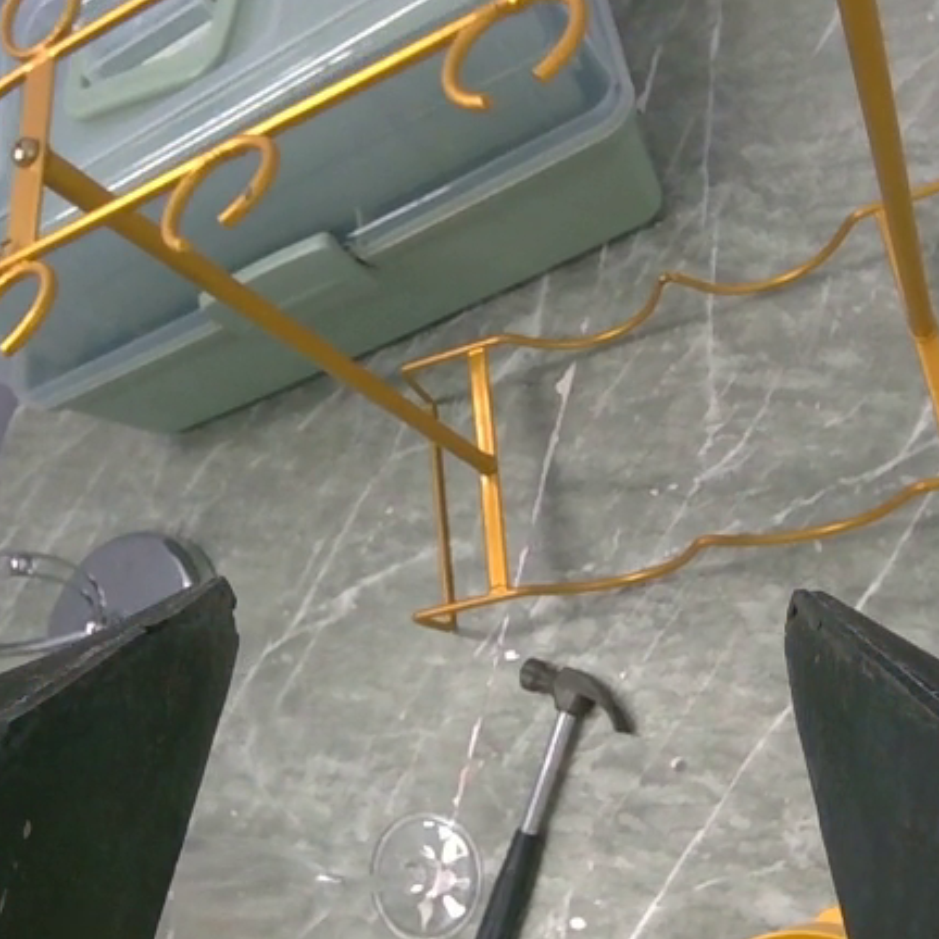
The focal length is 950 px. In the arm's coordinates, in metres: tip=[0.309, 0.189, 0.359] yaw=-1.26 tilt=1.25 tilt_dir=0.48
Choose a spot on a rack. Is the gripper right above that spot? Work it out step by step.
Rack: pixel (40, 166)
Spot straight below the gripper: (854, 747)
Offset right in the image ~ -0.159 m
Offset up in the image ~ 0.145 m
Image right, in the arm's axes = (cos(yaw), sin(yaw)) = (cos(-1.26), sin(-1.26)) = (0.306, -0.952)
Image up, in the arm's axes = (-sin(yaw), cos(yaw)) = (0.952, 0.306)
Move = offset right * image right + offset up * image up = -0.159 * (0.306, -0.952) + 0.145 * (0.952, 0.306) = (0.089, 0.196) m
Goal = tip + move = (0.309, 0.189) + (0.089, 0.196) = (0.398, 0.385) m
Length of the move = sqrt(0.089**2 + 0.196**2) = 0.215 m
Lined up (within 0.02 m)? 0.215 >= 0.02, so no
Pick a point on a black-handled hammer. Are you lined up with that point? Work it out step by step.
Black-handled hammer: pixel (579, 692)
Spot straight below the gripper: (854, 747)
Offset right in the image ~ -0.132 m
Offset up in the image ~ 0.030 m
Image right, in the arm's axes = (cos(yaw), sin(yaw)) = (cos(-1.26), sin(-1.26)) = (0.306, -0.952)
Image up, in the arm's axes = (-sin(yaw), cos(yaw)) = (0.952, 0.306)
Move = offset right * image right + offset up * image up = -0.132 * (0.306, -0.952) + 0.030 * (0.952, 0.306) = (-0.012, 0.135) m
Goal = tip + move = (0.309, 0.189) + (-0.012, 0.135) = (0.297, 0.324) m
Length of the move = sqrt((-0.012)**2 + 0.135**2) = 0.136 m
Lined up (within 0.02 m)? 0.136 >= 0.02, so no
